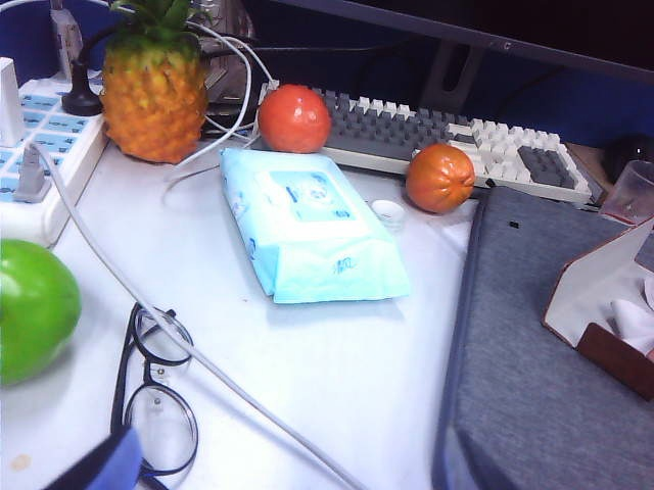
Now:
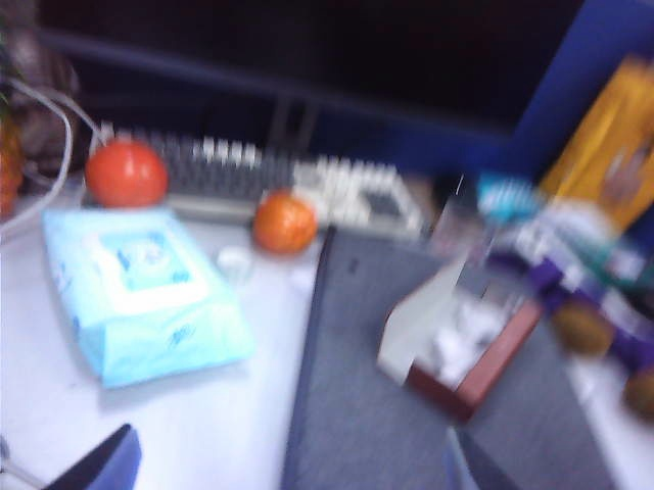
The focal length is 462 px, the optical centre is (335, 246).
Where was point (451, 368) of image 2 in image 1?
[632, 341]
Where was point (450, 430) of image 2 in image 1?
[630, 403]
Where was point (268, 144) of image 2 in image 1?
[421, 104]
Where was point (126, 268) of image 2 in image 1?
[294, 201]
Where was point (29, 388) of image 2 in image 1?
[210, 296]
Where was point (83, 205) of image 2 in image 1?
[254, 149]
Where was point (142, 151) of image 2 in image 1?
[309, 95]
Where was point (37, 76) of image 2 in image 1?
[220, 26]
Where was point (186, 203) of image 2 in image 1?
[342, 154]
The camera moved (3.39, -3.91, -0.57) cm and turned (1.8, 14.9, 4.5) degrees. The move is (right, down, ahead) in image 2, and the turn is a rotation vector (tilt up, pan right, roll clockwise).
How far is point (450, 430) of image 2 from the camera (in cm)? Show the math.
Match in image 1: (630, 403)
Lens distortion: small
Without the rotation = (630, 403) rotated by (-1.8, -14.9, -4.5) degrees = (494, 383)
Shift in y = 383 - 430 = -47 px
Pixels from centre = 383 - 246 = 137 px
Depth = (focal length * move down - pixels from centre * move ahead) / shift = (462 * (-3.91) - 137 * (-0.57)) / (-47) = (-1806.42 - (-78.09)) / (-47) = -1728.33 / (-47) = 36.8 cm
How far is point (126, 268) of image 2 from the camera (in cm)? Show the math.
Match in image 1: (294, 201)
Lens distortion: small
Without the rotation = (294, 201) rotated by (-1.8, -14.9, -4.5) degrees = (164, 222)
Shift in y = 222 - 268 = -46 px
Pixels from centre = 222 - 246 = -24 px
Depth = (focal length * move down - pixels from centre * move ahead) / shift = (462 * (-3.91) - (-24) * (-0.57)) / (-46) = (-1806.42 - 13.68) / (-46) = -1820.1 / (-46) = 39.6 cm
